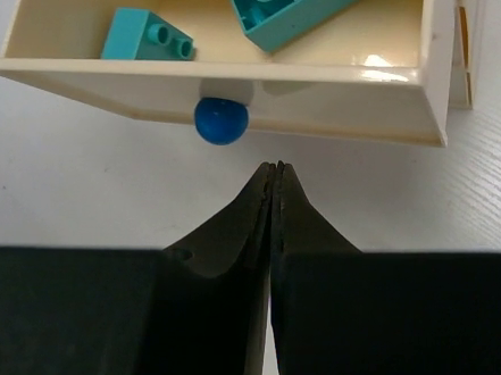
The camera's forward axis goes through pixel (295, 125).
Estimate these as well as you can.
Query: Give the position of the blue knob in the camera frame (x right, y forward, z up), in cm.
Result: (-2.6, 15.2, 0.1)
